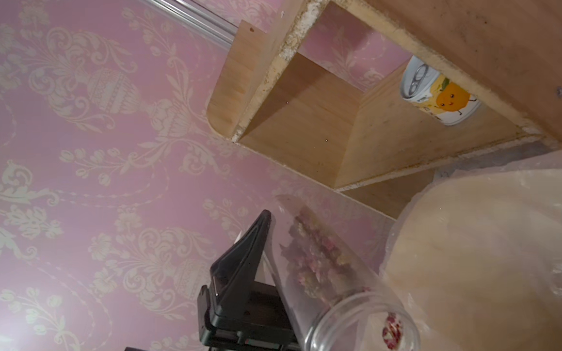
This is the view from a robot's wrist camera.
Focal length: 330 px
Point (366, 127) is at a depth of 59.9 centimeters.
Point (494, 92) sits 25.4 centimeters from the camera.
From point (282, 36) to point (408, 23) it is 11.9 centimeters.
The real-world distance between point (366, 127) and point (494, 92) is approximately 34.5 centimeters.
From the viewpoint, point (560, 95) is farther than point (408, 23) by approximately 4.0 centimeters.
